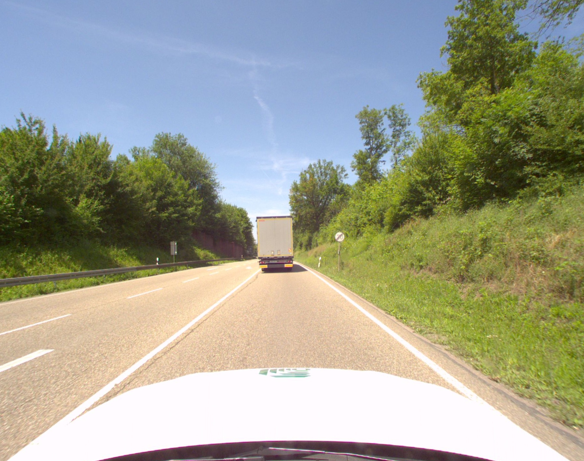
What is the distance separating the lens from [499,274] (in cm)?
760

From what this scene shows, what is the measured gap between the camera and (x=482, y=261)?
8.34 meters

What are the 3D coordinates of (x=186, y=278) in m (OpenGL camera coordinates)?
(-6.88, -3.11, -20.17)

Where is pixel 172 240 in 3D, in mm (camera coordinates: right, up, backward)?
(-14028, -1251, -36380)

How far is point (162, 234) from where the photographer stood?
3492cm

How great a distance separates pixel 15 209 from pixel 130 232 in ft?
41.3

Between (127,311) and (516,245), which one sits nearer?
(516,245)

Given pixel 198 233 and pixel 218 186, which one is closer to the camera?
pixel 198 233

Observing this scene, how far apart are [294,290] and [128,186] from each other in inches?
800

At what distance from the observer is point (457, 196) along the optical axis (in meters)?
12.0

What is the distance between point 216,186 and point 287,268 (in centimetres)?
4550

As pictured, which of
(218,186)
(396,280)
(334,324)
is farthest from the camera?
(218,186)

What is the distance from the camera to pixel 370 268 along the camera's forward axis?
15.6 metres

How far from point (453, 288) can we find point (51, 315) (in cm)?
1053

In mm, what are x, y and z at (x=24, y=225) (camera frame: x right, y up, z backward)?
(-15452, 288, -17709)

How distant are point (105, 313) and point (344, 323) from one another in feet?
21.4

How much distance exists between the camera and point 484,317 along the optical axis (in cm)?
650

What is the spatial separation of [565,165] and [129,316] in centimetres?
1216

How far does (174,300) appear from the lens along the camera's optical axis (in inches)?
402

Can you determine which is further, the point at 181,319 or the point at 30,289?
the point at 30,289

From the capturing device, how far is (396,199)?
1858 cm

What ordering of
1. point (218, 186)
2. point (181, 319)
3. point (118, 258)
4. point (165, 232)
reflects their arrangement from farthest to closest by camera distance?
point (218, 186) > point (165, 232) > point (118, 258) > point (181, 319)

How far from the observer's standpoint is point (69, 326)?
22.1 ft
